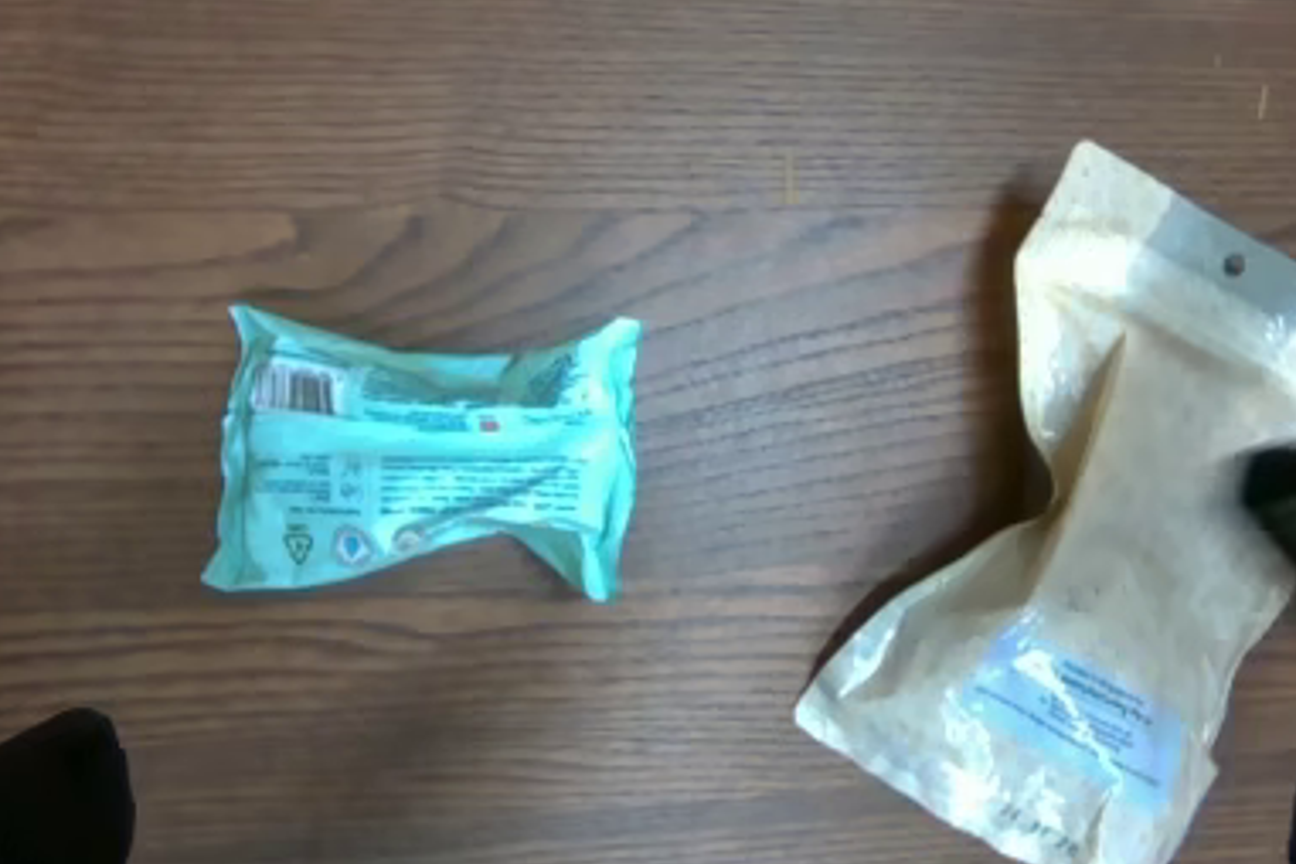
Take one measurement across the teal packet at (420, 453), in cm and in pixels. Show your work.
Actual size ≈ 12.3 cm
Edge pixels: (222, 448), (634, 460)
Size in pixels = √((634 − 222)² + (460 − 448)²) = 412 px
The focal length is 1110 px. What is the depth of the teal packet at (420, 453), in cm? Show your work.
Depth = focal length × actual size / size in pixels = 1110 × 12.3 / 412 = 33.1 cm
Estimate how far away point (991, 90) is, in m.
0.391
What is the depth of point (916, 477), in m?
0.376
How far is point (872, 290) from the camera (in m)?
0.378
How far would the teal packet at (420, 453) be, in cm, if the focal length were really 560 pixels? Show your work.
Depth = focal length × actual size / size in pixels = 560 × 12.3 / 412 = 16.7 cm
